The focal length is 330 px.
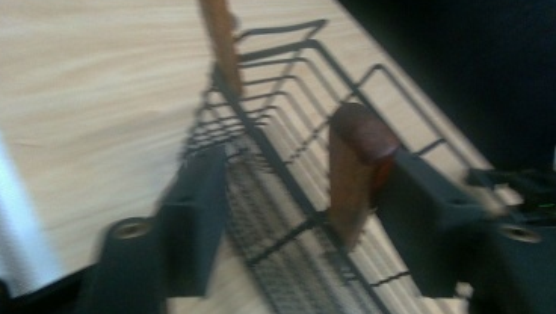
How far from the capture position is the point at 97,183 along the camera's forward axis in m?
0.234

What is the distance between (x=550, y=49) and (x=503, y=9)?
0.604 feet

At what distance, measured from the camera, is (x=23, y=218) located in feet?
0.664

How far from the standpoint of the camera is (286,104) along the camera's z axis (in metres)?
0.362

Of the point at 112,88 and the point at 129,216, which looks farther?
the point at 112,88

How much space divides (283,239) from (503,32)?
120.9cm

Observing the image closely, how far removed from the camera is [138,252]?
0.061m

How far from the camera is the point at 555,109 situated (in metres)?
0.982

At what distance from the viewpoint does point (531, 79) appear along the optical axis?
101.7cm

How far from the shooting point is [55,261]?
19.7cm

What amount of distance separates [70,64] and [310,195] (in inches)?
9.45

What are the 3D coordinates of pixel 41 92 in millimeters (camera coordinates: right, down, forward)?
(-185, -50, 252)

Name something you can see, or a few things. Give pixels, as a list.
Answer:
- handles [354,174]

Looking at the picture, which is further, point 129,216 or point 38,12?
point 38,12

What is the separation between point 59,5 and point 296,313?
347mm

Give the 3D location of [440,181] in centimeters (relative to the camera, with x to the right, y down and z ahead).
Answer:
(4.0, 0.6, 8.1)

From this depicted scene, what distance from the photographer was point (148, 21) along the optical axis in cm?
34.5

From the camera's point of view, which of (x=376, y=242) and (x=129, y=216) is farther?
(x=376, y=242)
